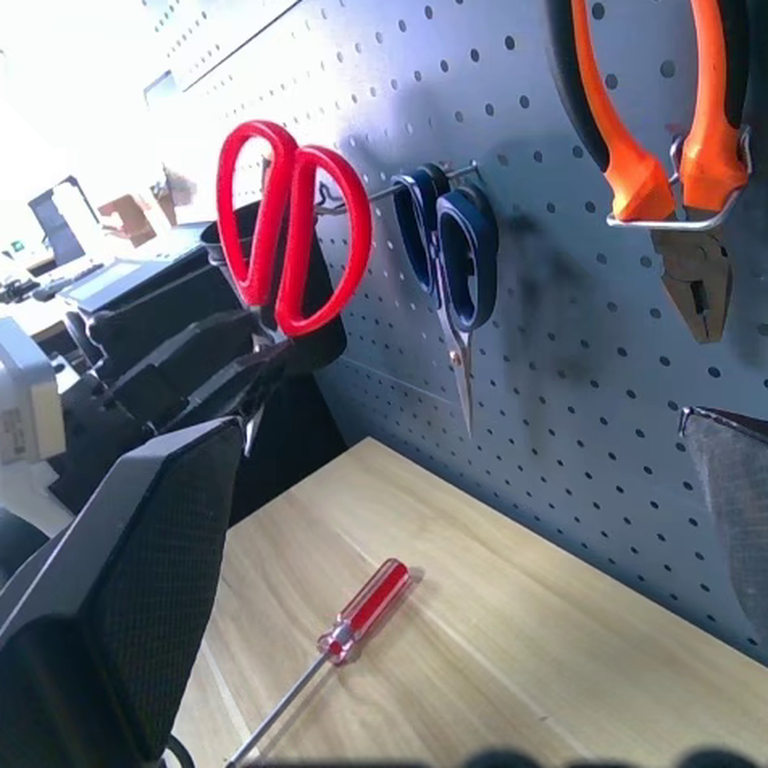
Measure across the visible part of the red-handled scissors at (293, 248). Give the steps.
Real span ≈ 7.7 cm
Endpoints: (293, 141), (293, 336)
Apparent span = 336 - 141 = 195 px
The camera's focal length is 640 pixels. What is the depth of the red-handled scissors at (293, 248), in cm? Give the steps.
Depth = focal length × real span / apparent span = 640 × 7.7 / 195 = 25.3 cm
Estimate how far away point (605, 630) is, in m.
0.380
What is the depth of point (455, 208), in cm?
28.4
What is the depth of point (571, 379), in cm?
34.5
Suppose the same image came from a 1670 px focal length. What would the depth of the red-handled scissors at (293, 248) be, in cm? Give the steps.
Depth = focal length × real span / apparent span = 1670 × 7.7 / 195 = 65.9 cm
